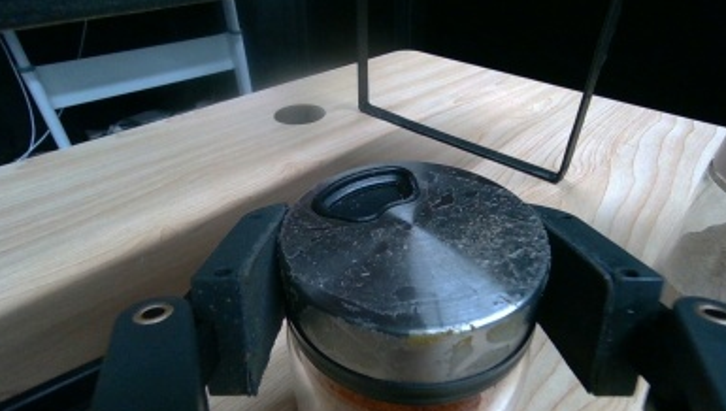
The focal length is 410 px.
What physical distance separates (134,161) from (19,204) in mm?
73

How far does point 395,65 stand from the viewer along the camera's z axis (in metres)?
0.484

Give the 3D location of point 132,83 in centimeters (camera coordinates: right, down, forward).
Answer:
(-66.4, -35.1, 118.4)

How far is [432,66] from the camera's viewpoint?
479 mm

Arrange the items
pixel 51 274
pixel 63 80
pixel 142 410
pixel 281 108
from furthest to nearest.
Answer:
pixel 63 80, pixel 281 108, pixel 51 274, pixel 142 410

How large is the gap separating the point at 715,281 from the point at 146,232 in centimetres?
26.9

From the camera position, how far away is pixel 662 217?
0.796 feet

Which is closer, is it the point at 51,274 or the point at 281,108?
the point at 51,274

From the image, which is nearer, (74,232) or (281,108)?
(74,232)

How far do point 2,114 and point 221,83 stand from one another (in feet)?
2.295

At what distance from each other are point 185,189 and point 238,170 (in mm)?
38

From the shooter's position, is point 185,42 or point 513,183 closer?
point 513,183

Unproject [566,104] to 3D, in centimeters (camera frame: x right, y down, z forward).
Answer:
(19.1, -9.5, 38.3)

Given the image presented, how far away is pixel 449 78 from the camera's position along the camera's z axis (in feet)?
1.466

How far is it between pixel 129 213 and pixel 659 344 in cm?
26.5

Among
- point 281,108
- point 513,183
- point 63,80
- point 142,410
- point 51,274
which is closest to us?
point 142,410

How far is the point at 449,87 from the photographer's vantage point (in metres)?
0.422

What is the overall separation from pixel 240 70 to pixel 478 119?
1114 mm

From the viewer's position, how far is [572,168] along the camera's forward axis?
0.954 feet

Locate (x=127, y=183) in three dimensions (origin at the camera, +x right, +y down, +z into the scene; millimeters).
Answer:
(-159, -15, 276)

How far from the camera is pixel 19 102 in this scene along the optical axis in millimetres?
1339

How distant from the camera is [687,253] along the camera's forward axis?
16.0cm

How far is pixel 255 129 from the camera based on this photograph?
1.124ft
